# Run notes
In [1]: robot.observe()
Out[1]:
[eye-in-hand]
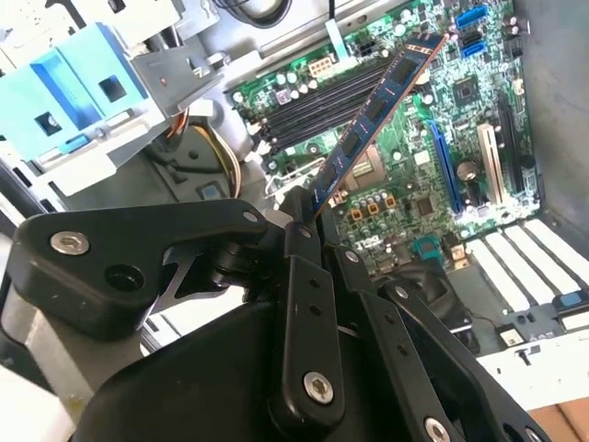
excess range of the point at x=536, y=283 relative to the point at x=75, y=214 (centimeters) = 24.4
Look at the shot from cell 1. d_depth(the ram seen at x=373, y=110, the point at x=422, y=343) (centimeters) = 3.9
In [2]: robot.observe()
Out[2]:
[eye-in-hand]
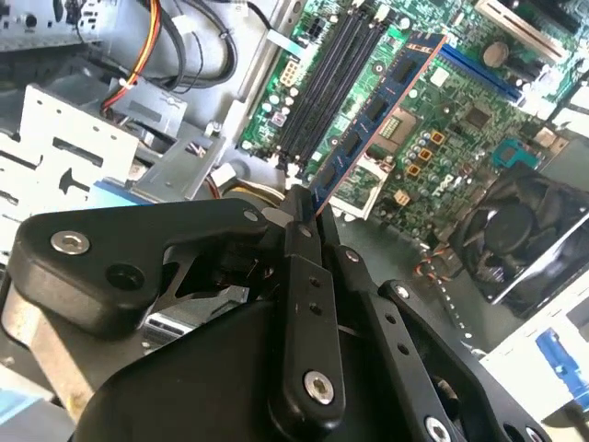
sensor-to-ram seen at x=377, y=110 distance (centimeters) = 13.6
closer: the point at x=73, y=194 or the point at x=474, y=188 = point at x=73, y=194
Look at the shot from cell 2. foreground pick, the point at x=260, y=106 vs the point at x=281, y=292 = point at x=281, y=292
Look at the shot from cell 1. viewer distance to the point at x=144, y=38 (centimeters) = 17.9
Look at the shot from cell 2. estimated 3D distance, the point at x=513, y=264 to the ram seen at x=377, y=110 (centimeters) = 19.7
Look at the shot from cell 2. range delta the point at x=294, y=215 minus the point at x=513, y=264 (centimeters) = -12.9
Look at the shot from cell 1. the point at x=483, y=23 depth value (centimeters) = 29.8
